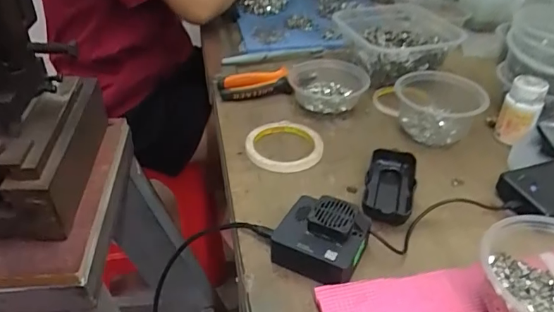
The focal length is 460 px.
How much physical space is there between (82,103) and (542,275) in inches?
22.51

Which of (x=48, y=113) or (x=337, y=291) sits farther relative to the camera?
(x=48, y=113)

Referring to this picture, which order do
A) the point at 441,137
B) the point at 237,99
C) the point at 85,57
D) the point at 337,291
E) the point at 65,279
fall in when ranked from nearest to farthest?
the point at 337,291 → the point at 65,279 → the point at 441,137 → the point at 237,99 → the point at 85,57

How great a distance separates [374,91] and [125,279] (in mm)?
848

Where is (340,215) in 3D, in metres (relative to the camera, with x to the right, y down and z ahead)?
(0.060, 0.056, 0.430)

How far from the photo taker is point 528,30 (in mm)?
590

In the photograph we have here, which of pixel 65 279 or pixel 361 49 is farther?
pixel 361 49

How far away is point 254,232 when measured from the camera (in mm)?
461

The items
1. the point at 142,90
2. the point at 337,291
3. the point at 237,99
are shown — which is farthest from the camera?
the point at 142,90

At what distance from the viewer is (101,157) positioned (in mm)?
604

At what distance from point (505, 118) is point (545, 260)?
0.217 meters

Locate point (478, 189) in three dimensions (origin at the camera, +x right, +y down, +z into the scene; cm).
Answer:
(23.9, 4.0, 54.4)

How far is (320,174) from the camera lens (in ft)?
1.765

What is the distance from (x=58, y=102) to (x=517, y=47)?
587 millimetres

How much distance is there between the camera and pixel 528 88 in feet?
1.837

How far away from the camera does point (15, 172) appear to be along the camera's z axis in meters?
0.454

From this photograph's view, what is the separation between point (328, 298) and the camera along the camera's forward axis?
1.293 ft

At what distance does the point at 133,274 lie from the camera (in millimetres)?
1176

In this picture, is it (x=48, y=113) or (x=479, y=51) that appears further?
(x=479, y=51)

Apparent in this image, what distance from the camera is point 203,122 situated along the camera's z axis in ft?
2.909

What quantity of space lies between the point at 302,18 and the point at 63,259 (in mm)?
593

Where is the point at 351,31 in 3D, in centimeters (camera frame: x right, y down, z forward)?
(13.2, -22.0, 81.0)

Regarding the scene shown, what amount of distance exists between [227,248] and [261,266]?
802 mm
